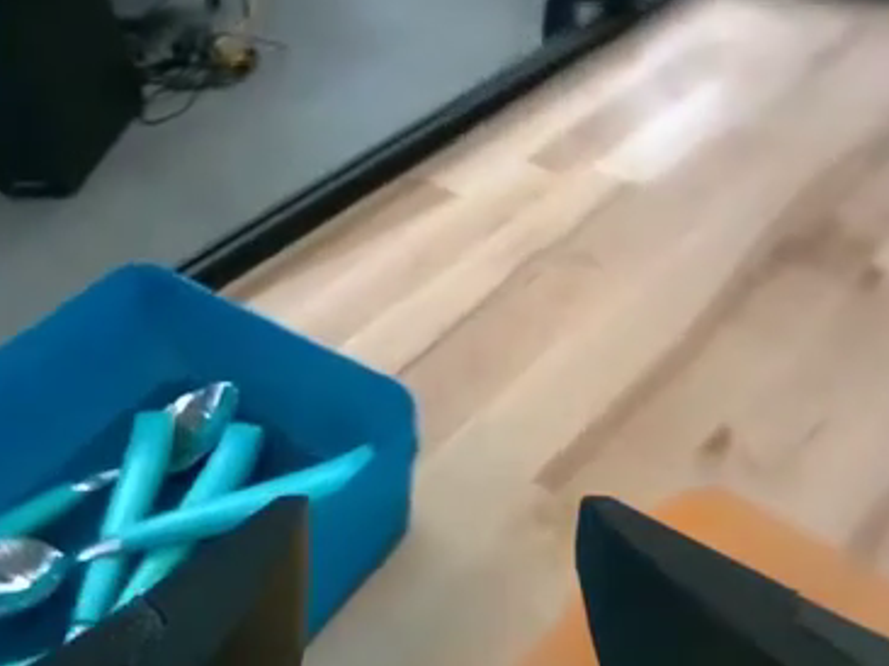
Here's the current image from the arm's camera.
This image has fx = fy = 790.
- measured fingertip distance to the pale-blue handle located at x=234, y=455: 25.4cm.
